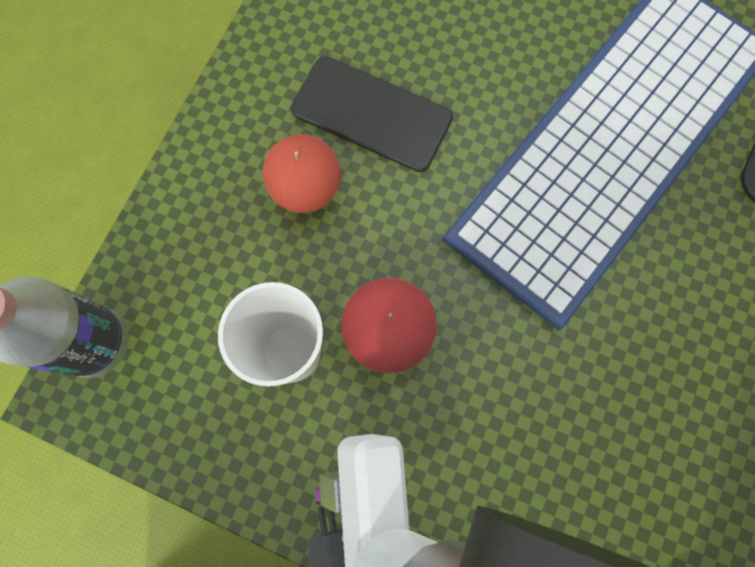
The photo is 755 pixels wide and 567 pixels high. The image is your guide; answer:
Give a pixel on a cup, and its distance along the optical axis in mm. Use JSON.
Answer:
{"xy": [271, 335], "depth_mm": 519}

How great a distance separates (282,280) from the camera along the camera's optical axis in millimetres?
538

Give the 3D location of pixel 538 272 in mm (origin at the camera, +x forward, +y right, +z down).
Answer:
(526, 140, -9)

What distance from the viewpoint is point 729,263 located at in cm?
54.3

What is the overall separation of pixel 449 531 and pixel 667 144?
15.50 inches

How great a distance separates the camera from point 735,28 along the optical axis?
0.58 meters

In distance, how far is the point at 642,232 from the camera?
0.55 metres

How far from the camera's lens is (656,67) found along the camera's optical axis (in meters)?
0.57

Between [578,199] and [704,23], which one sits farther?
[704,23]

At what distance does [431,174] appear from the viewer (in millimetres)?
562

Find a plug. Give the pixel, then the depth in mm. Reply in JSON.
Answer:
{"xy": [327, 543], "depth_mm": 376}

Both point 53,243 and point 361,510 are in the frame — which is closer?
point 361,510

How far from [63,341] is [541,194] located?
0.40 meters

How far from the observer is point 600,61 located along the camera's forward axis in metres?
0.57

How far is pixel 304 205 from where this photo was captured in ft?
1.68

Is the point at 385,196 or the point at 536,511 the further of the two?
the point at 385,196

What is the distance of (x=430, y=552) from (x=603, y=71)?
0.48 metres

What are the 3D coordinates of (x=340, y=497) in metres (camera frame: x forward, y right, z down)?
(0.349, -0.022, 0.124)
